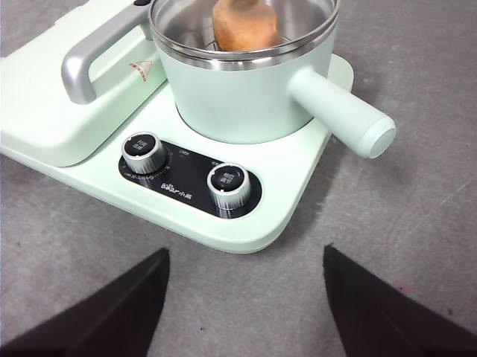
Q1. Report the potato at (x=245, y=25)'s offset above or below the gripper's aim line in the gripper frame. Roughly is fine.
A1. Up 9 cm.

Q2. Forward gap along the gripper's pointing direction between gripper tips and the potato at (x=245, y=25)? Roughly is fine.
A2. Around 20 cm.

